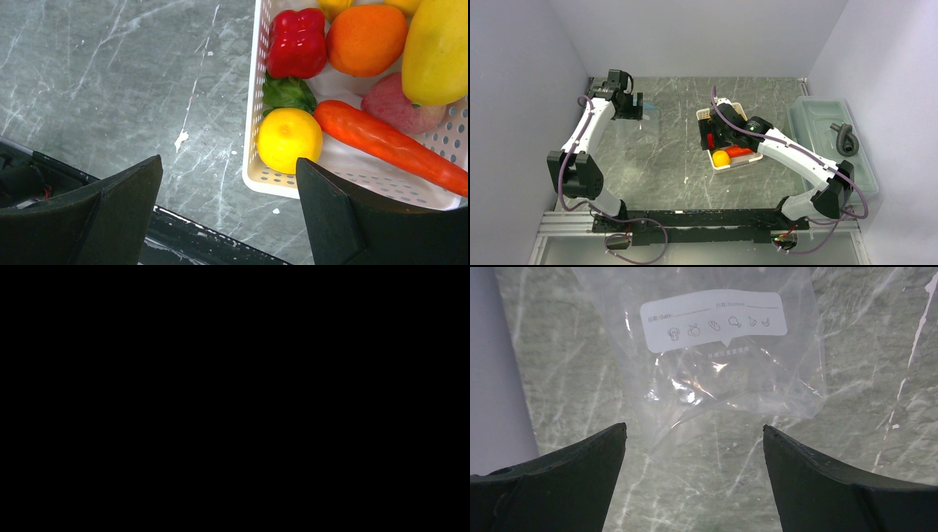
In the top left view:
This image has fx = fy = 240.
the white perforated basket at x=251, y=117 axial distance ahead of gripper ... 8.9 cm
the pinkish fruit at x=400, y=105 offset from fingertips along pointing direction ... 9.0 cm
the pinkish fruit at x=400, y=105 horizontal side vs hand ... Right
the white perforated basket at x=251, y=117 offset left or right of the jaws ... Right 1.9 cm
